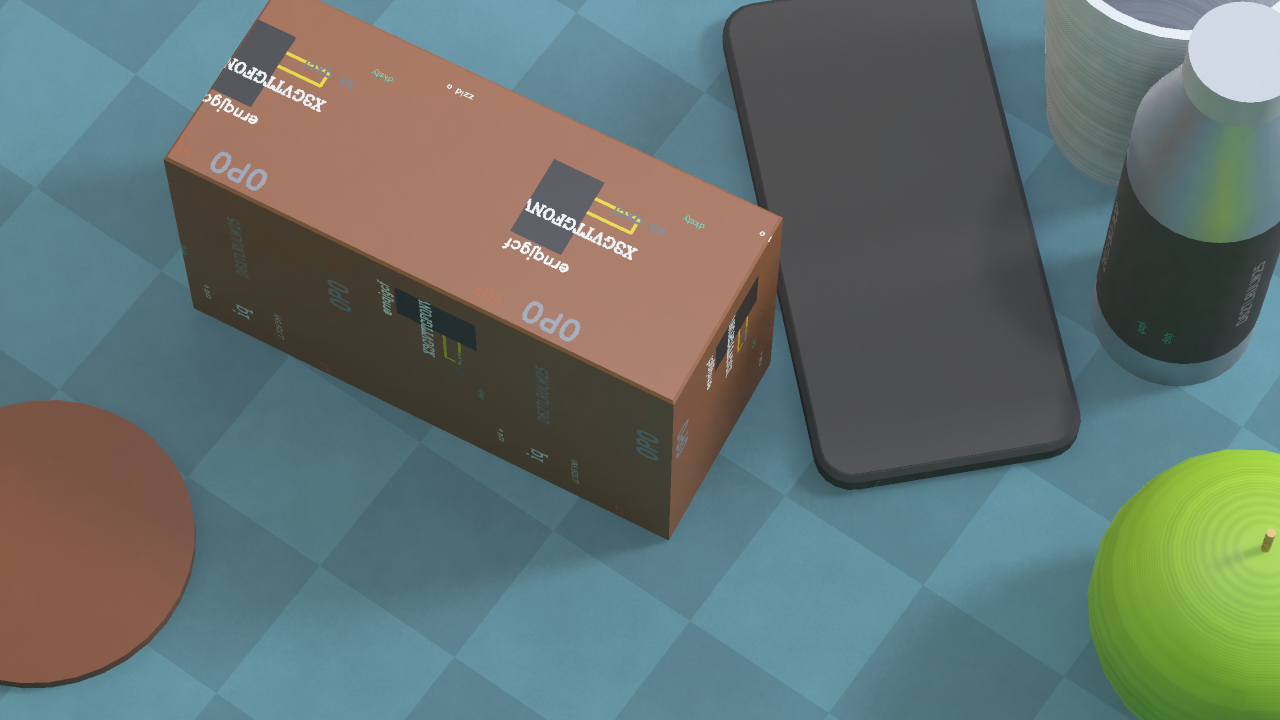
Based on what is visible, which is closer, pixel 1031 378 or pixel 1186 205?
pixel 1186 205

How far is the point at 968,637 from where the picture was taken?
1.13m

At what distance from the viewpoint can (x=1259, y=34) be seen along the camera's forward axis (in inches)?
41.18

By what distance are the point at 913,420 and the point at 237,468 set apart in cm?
19.3

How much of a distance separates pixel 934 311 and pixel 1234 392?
9.0 cm

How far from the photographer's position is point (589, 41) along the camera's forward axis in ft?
3.99

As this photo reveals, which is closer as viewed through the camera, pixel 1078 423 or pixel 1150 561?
pixel 1150 561

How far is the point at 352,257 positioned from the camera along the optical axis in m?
1.09

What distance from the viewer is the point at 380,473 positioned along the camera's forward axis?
3.788ft

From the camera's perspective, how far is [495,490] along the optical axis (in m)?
1.15

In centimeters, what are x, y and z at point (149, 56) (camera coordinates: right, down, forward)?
(-14.7, -9.1, 121.4)

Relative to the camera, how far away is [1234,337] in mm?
1149

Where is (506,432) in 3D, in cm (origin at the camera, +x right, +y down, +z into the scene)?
(-3.8, 2.0, 113.8)

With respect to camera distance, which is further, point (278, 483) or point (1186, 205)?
point (278, 483)

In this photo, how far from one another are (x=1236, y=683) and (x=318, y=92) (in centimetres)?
29.4

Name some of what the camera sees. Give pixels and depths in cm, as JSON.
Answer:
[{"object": "box", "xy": [476, 259], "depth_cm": 108.2}, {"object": "phone", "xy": [899, 239], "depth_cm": 118.0}]

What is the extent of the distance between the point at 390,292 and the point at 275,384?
0.279ft

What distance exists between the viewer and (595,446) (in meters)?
1.11
